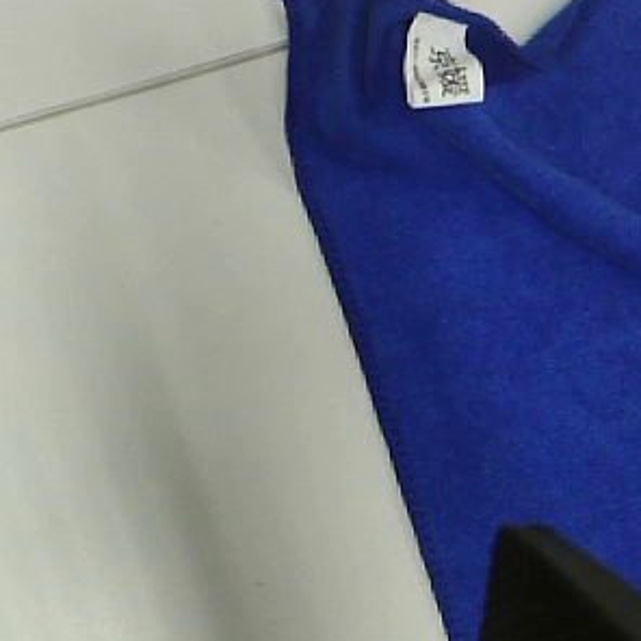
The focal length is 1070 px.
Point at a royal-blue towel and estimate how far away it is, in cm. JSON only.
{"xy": [598, 267], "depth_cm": 39.1}
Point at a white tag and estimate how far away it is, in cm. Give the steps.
Location: (445, 76)
Edge pixels: (443, 18), (443, 105)
Apparent span = 105 - 18 = 87 px
Actual span: about 3.2 cm
Depth = focal length * actual span / apparent span = 1070 * 3.2 / 87 = 39.4 cm
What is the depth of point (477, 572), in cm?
37.1
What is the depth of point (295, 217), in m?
0.397
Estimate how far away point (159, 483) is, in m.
0.379
